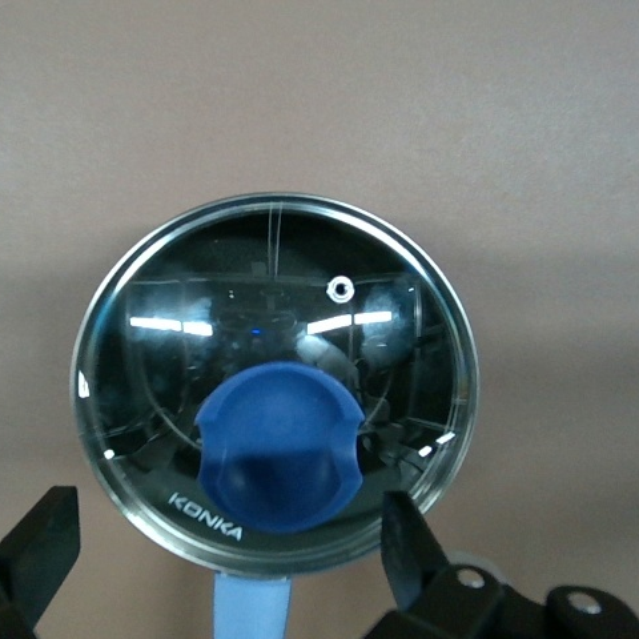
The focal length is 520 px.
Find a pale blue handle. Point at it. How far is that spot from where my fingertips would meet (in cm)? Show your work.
Where the fingertips would meet: pixel (231, 520), depth: about 16.4 cm
Pale blue handle: pixel (256, 611), depth: about 24.3 cm
Forward = object depth - fingertip depth = 24.3 - 16.4 = 7.9 cm
Right of the fingertips: about 0.7 cm
Down from the fingertips: about 7.3 cm
Distance = sqrt(forward^2 + right^2 + down^2) = sqrt(7.9^2 + 0.7^2 + 7.3^2) = 10.8 cm
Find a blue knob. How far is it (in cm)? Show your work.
Position in the image: (280, 449)
Opposite edges: (280, 361), (280, 534)
Size in the image = 534 - 361 = 173 px
Actual size: about 6.0 cm
Depth = focal length * actual size / size in the image = 520 * 6.0 / 173 = 18.0 cm
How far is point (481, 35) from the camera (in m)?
0.27
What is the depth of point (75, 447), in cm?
31.3
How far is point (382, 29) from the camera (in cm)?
27.1
